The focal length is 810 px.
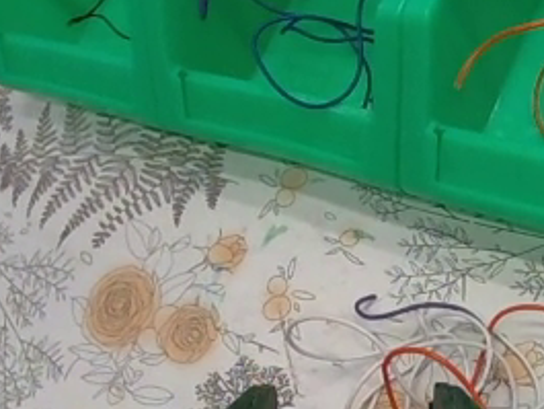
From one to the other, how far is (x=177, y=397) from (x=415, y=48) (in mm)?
173

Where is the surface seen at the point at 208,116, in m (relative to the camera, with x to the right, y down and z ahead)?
(-0.026, -0.036, 0.353)

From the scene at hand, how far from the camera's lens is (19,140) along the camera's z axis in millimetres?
456

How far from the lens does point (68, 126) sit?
1.457 feet

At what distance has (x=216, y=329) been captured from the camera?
1.138 ft

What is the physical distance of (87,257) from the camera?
0.40 m

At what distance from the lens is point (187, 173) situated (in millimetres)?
393

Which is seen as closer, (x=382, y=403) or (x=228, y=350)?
(x=382, y=403)

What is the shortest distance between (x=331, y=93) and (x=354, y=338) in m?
0.12

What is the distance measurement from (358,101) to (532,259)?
107 millimetres

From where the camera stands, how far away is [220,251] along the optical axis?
364 mm

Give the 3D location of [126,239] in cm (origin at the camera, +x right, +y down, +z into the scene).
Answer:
(-6.8, 1.7, 39.2)

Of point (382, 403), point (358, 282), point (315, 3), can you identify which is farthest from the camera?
point (315, 3)

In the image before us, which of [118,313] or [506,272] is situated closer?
[506,272]

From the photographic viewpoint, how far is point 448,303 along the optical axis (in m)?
0.29

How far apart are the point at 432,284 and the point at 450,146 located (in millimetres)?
59

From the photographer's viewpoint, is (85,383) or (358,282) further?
(85,383)

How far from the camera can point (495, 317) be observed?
11.21 inches

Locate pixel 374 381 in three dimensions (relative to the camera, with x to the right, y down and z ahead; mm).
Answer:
(39, 68, 305)

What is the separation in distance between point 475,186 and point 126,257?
17.7cm

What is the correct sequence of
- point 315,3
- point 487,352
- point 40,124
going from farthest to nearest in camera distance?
point 40,124
point 315,3
point 487,352

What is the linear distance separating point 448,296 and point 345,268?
0.05 m

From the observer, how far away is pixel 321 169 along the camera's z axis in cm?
36.0
